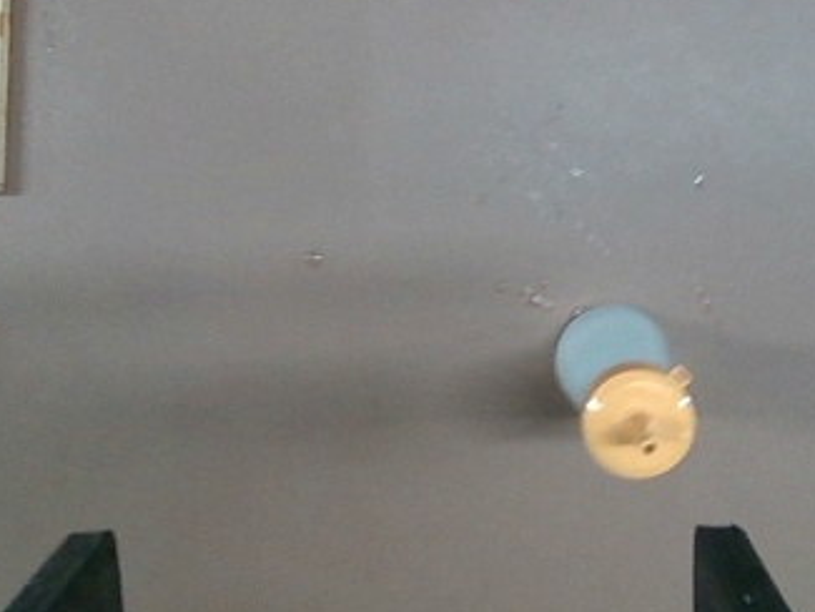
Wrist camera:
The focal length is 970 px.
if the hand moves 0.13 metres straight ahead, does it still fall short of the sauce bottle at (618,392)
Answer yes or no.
yes

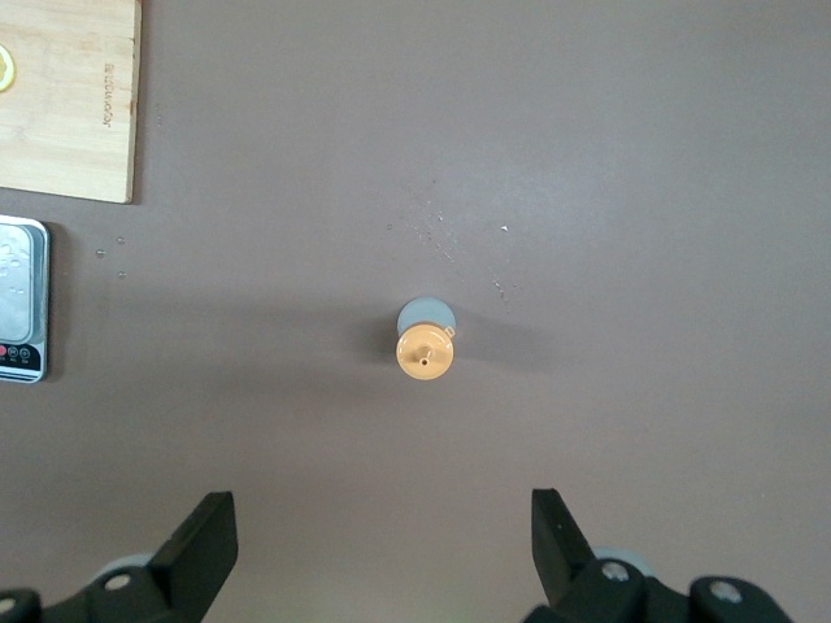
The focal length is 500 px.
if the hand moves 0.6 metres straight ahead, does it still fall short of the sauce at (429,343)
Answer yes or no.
no

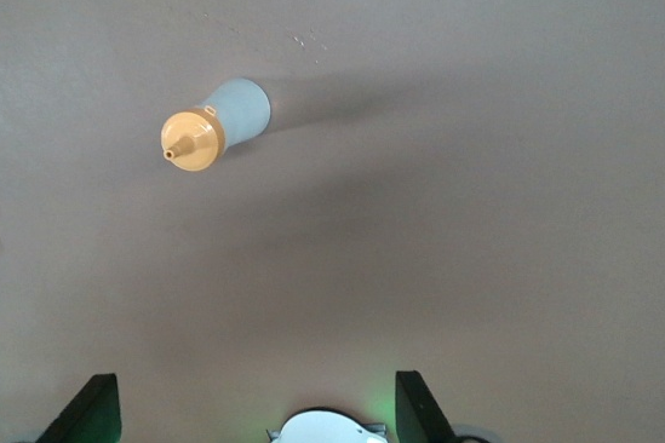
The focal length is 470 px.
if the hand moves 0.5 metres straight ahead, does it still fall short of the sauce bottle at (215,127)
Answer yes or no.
no

